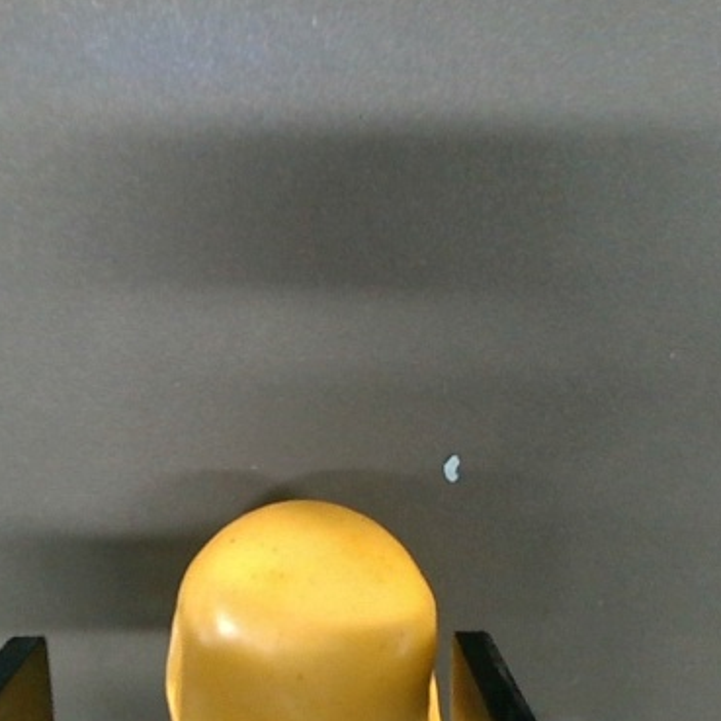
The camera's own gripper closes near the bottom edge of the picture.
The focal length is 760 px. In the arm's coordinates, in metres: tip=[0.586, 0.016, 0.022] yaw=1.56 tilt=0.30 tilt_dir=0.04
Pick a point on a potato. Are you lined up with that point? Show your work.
Potato: at (303, 678)
Spot straight below the gripper: (253, 689)
Error right in the image: about 0.011 m
Error up in the image: about 0.021 m
Image right, in the arm's axes = (cos(yaw), sin(yaw)) = (cos(1.56), sin(1.56)) = (0.011, 1.000)
Image up, in the arm's axes = (-sin(yaw), cos(yaw)) = (-1.000, 0.011)
Move = error right * image right + error up * image up = 0.011 * (0.011, 1.000) + 0.021 * (-1.000, 0.011) = (-0.021, 0.011) m
New position = tip + move = (0.586, 0.016) + (-0.021, 0.011) = (0.565, 0.027) m
Distance to move = sqrt((-0.021)^2 + 0.011^2) = 0.024 m
Lined up (within 0.02 m)? 0.024 >= 0.02, so no
